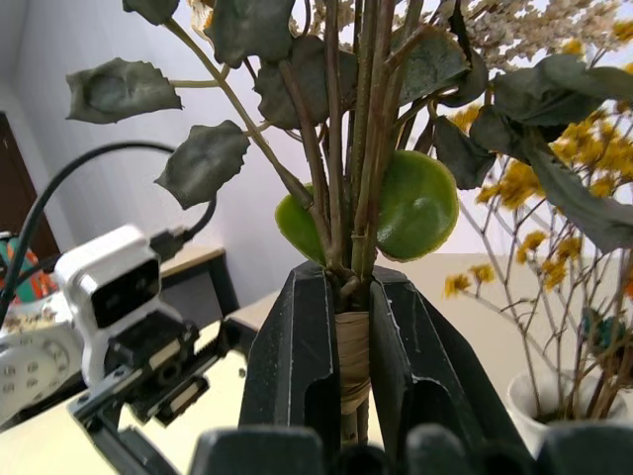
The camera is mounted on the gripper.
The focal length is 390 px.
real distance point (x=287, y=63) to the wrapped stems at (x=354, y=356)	2.6 inches
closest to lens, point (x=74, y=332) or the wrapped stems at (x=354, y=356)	the wrapped stems at (x=354, y=356)
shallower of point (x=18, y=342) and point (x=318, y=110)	point (x=318, y=110)
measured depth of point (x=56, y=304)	10.6 inches
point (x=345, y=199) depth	3.5 inches
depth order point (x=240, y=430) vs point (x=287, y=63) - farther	point (x=287, y=63)
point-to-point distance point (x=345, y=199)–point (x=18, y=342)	10.3 inches
